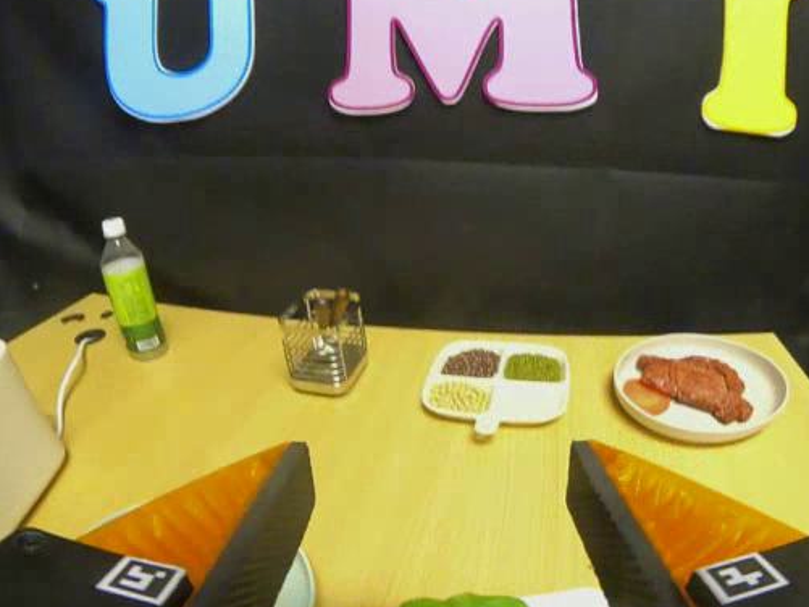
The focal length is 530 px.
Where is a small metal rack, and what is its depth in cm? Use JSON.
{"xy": [326, 320], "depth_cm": 53.9}
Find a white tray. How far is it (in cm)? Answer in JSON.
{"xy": [527, 404], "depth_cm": 52.4}
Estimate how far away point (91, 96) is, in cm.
74.1
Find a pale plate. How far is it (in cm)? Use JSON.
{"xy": [685, 425], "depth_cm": 45.8}
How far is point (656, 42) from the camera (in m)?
0.627
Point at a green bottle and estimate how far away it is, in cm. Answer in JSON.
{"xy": [125, 275], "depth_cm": 59.9}
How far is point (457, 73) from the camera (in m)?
0.663
